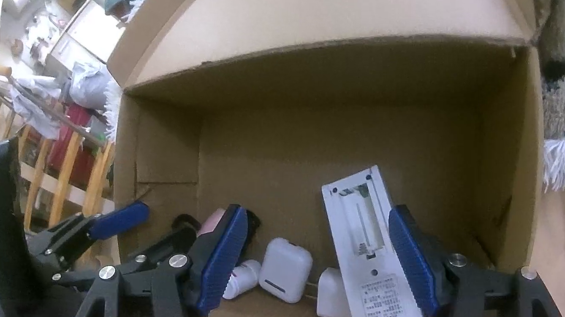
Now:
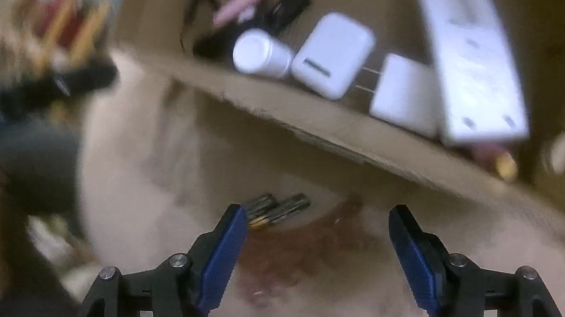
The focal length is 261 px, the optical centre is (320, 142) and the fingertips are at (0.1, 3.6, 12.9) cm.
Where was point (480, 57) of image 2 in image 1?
[381, 284]
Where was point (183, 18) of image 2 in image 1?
[171, 242]
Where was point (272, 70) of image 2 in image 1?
[245, 289]
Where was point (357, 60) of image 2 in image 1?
[301, 277]
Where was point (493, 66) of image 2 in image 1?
[392, 290]
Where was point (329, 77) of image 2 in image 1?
[284, 292]
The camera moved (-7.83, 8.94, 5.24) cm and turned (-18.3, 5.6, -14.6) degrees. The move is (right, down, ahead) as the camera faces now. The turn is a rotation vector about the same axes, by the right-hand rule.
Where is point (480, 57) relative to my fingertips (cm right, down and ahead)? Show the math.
Same point in image 1: (381, 284)
Lens distortion: too large to triangulate
Depth by eye ≈ 11.3 cm
Right of the camera ≈ 8.5 cm
Down from the camera ≈ -4.5 cm
Offset = (right, down, depth) − fingertips = (8.5, -4.5, 11.3) − (0.1, 3.6, 12.9) = (8.4, -8.1, -1.6) cm
Would the fingertips close on that exact spot? no
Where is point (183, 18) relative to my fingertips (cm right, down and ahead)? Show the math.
Same point in image 1: (171, 242)
Lens distortion: too large to triangulate
Depth by eye ≈ 16.9 cm
Right of the camera ≈ -10.8 cm
Down from the camera ≈ -9.9 cm
Offset = (right, down, depth) − fingertips = (-10.8, -9.9, 16.9) − (0.1, 3.6, 12.9) = (-10.9, -13.5, 4.0) cm
Would the fingertips close on that exact spot? no
